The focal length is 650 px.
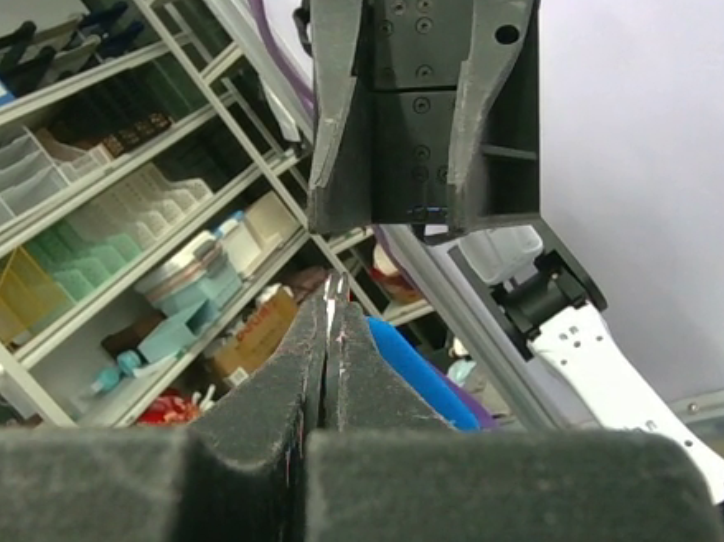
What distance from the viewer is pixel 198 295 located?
227.0cm

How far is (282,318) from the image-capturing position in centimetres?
250.8

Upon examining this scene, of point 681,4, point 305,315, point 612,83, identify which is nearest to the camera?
point 305,315

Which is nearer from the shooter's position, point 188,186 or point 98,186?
point 98,186

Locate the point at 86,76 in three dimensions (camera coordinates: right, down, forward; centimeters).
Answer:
(-97.8, -69.1, 224.8)

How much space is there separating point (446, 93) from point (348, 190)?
0.196 ft

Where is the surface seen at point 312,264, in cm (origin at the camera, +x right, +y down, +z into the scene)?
(-22.2, -3.2, 291.8)

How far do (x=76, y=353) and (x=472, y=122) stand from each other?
7.766 ft

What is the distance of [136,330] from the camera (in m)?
2.338

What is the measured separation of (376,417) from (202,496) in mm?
44

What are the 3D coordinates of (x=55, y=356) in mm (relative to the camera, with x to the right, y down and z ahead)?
(-1052, 292, 2226)

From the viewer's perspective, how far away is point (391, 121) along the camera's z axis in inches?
9.49

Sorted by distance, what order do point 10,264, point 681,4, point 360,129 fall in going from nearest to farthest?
1. point 360,129
2. point 681,4
3. point 10,264

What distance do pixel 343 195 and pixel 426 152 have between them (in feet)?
0.179

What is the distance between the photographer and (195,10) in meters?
2.703

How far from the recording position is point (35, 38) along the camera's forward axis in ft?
7.625

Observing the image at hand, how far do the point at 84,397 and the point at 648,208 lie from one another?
6.864 ft

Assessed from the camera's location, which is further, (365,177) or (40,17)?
(40,17)

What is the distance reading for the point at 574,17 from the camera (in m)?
0.553

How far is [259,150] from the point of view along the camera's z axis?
2771mm

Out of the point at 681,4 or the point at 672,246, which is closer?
the point at 681,4

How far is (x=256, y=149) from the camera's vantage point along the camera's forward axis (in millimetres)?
2717

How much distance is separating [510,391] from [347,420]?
737mm
